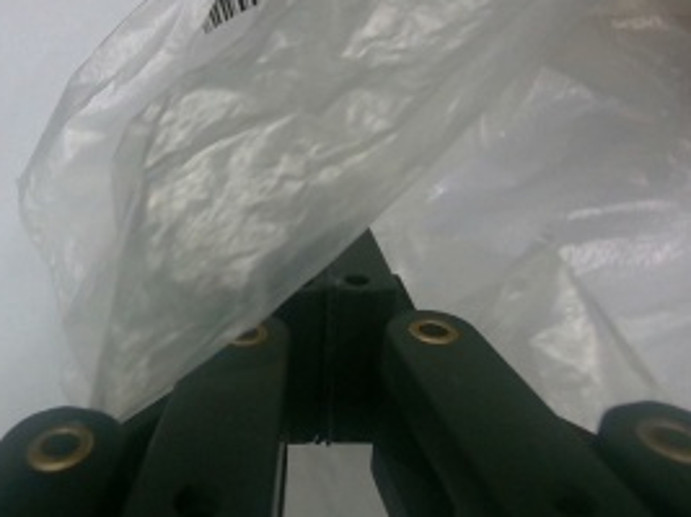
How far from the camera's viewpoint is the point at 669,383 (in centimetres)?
12.0

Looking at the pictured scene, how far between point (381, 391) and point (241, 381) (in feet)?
0.07

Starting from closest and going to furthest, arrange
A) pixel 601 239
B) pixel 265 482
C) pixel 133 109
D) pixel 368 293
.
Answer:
pixel 265 482, pixel 368 293, pixel 601 239, pixel 133 109

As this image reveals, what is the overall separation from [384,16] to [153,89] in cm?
6.1

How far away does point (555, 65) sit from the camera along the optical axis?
0.434 feet

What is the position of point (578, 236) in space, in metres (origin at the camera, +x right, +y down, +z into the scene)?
(0.045, -0.004, 0.118)

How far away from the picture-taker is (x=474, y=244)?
121mm

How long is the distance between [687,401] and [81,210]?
14.0 cm

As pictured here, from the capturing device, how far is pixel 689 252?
0.13 metres

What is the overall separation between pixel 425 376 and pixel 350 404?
0.02m

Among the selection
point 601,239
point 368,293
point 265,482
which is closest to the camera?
point 265,482

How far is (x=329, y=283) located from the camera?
0.284 ft

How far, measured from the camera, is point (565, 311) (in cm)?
11.2

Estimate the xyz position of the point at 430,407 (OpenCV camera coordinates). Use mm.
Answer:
(9, 17, 65)

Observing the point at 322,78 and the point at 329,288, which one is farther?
the point at 322,78

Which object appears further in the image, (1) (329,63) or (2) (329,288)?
(1) (329,63)

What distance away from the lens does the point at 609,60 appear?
13.3cm

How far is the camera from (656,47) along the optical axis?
13.6 cm

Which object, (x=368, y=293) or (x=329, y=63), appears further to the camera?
(x=329, y=63)

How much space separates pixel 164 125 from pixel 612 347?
0.10 meters

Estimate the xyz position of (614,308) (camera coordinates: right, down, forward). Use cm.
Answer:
(5.1, 1.0, 11.5)

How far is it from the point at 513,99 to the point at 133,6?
4.52 inches

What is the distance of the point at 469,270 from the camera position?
0.390ft
